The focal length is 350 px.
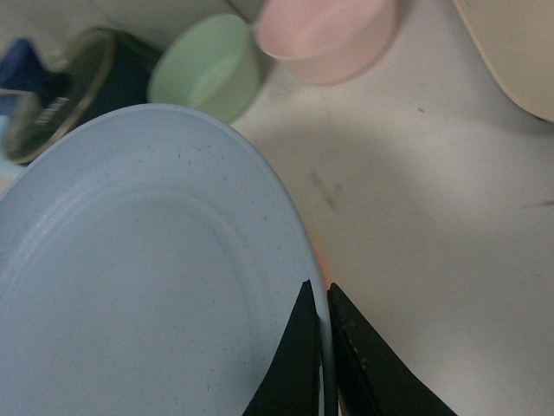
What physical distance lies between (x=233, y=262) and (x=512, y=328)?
139 millimetres

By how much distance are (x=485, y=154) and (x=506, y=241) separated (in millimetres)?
55

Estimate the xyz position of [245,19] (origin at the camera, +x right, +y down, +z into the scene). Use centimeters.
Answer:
(-3.5, -21.3, 37.8)

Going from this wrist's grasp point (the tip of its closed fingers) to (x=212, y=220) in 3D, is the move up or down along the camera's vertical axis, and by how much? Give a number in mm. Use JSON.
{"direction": "up", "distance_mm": 19}

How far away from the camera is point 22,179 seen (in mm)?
181

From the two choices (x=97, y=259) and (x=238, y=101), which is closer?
(x=97, y=259)

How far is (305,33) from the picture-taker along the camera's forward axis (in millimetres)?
324

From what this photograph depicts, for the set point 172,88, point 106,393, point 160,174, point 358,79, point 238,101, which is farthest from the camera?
point 172,88

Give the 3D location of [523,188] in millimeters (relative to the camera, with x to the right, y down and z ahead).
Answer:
(132, -13, 184)

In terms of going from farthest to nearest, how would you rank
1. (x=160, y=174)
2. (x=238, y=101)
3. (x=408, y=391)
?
(x=238, y=101) → (x=160, y=174) → (x=408, y=391)

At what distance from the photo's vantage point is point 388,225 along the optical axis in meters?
0.219

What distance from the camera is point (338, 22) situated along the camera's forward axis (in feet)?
1.028

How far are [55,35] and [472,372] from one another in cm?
50.5

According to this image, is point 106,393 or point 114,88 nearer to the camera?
point 106,393

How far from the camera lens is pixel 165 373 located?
131mm

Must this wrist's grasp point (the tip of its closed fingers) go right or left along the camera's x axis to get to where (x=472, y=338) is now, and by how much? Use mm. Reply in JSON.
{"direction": "right", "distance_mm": 90}

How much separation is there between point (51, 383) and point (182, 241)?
91 millimetres

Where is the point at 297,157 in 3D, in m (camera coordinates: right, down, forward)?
(0.016, -0.045, 0.282)

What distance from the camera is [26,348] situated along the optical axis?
0.171 metres

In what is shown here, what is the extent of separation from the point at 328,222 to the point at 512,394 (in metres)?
0.136

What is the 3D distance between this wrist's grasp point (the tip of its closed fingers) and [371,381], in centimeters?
3.9

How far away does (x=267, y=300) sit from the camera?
0.396 ft

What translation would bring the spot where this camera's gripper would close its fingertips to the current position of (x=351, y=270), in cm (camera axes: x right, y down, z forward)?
(4.0, 1.5, 12.0)

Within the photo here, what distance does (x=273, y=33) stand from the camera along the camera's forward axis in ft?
1.026

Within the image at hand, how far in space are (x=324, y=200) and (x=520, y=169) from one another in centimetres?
12.0

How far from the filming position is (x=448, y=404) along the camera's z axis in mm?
168
